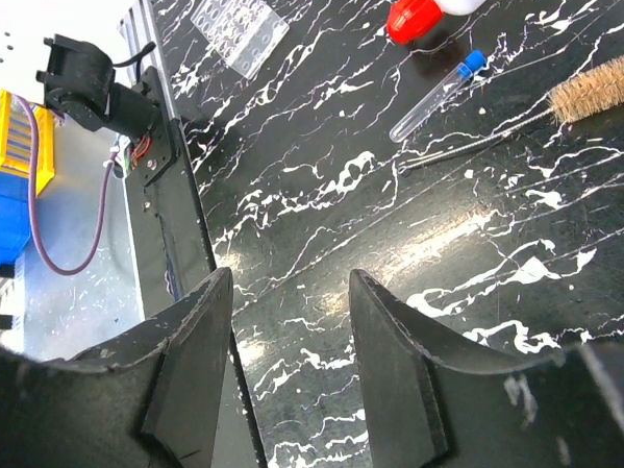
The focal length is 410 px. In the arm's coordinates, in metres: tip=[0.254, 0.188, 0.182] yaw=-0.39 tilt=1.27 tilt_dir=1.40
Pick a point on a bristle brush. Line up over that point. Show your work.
Bristle brush: pixel (595, 90)
Spot straight below the gripper: (439, 317)
Offset right in the image ≈ 0.115 m
Offset up in the image ≈ 0.123 m
Image right, in the arm's axes = (cos(yaw), sin(yaw)) = (cos(-0.39), sin(-0.39)) = (0.925, -0.380)
Image up, in the arm's axes = (-sin(yaw), cos(yaw)) = (0.380, 0.925)
Move = offset right × image right + offset up × image up = 0.115 × (0.925, -0.380) + 0.123 × (0.380, 0.925) = (0.153, 0.070) m
Goal = tip + move = (0.254, 0.188) + (0.153, 0.070) = (0.407, 0.258) m
Length of the move = √(0.153² + 0.070²) = 0.168 m
Lined up to begin with (within 0.02 m)? 0.168 ≥ 0.02, so no
